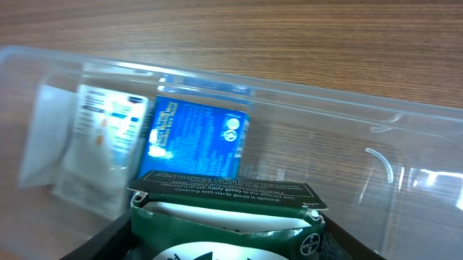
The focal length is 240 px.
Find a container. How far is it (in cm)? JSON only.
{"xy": [370, 147], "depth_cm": 19.4}
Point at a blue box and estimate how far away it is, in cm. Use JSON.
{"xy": [195, 143], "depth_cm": 19.0}
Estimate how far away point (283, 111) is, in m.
0.214
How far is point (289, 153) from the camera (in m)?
0.209
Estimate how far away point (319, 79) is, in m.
0.209
